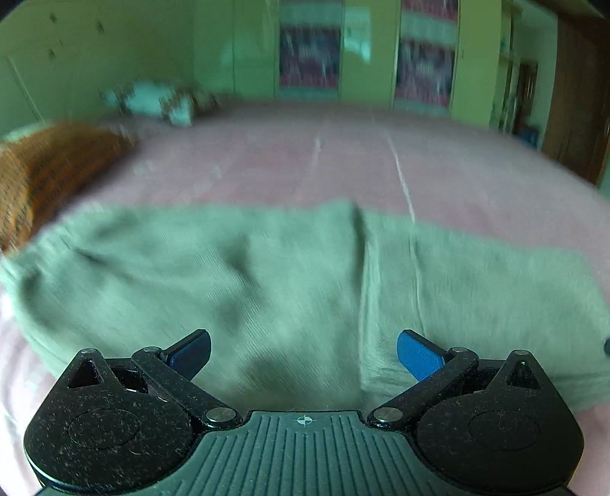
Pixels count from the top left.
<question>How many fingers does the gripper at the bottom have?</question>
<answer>The gripper has two fingers.</answer>
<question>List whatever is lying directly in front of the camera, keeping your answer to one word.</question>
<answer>Clothing</answer>
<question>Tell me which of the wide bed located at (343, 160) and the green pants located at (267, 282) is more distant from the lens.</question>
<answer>The wide bed.</answer>
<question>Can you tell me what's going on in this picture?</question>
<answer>A black gripper is facing a pale green piece of clothing, which looks like pants, spread on a bed with a pinkish cover.</answer>
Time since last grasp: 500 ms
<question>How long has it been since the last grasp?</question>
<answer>500 ms</answer>
